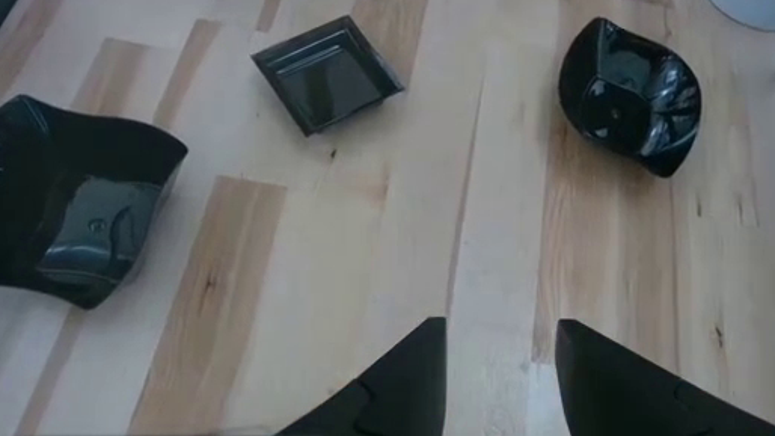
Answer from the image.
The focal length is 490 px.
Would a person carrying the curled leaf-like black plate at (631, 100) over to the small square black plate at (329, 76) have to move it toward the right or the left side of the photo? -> left
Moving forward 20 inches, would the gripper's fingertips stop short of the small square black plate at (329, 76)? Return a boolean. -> false
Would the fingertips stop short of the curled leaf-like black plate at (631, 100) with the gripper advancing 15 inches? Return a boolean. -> false
